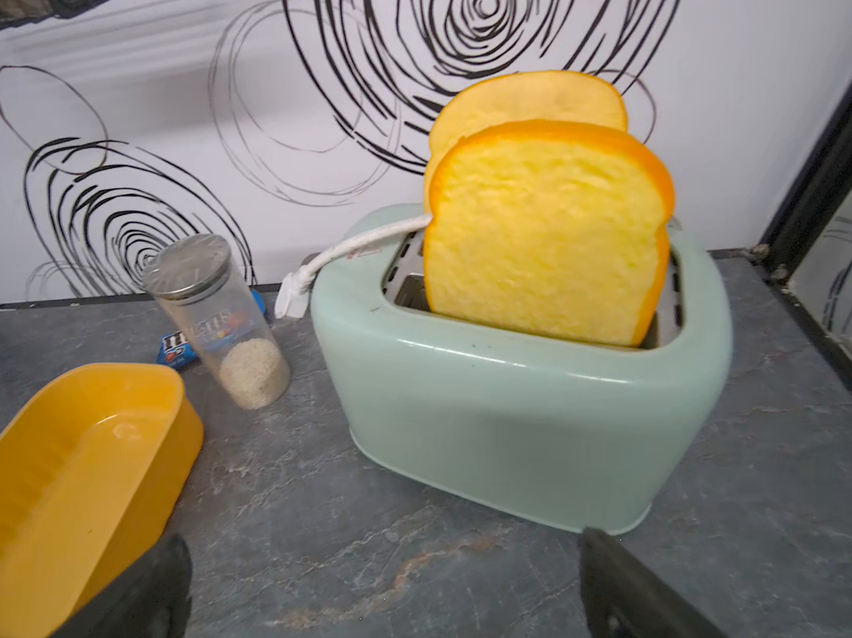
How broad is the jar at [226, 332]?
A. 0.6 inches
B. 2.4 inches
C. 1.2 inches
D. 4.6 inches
B
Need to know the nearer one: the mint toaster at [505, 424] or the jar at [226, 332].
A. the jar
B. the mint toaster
B
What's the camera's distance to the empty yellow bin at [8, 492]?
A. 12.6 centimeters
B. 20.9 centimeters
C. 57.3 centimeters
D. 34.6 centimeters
D
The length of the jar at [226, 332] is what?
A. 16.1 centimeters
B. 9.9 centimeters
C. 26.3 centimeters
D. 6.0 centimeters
A
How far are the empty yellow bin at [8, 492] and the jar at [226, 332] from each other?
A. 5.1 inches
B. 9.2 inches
B
